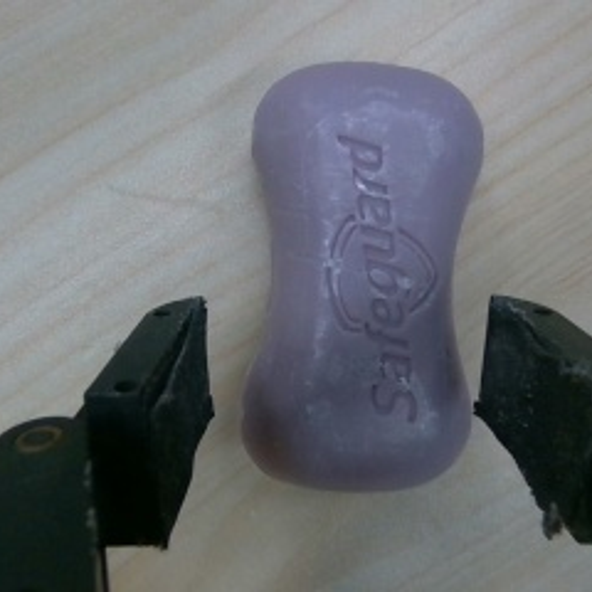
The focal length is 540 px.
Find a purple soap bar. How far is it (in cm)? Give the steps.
Pixel: (366, 129)
Edge pixels: (354, 490), (371, 66)
Size in the image = sqrt((371 - 354)^2 + (490 - 66)^2) = 424 px
Actual size: about 8.8 cm
Depth = focal length * actual size / size in the image = 540 * 8.8 / 424 = 11.2 cm
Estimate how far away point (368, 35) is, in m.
0.136
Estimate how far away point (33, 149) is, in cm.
12.9
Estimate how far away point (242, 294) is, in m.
0.135
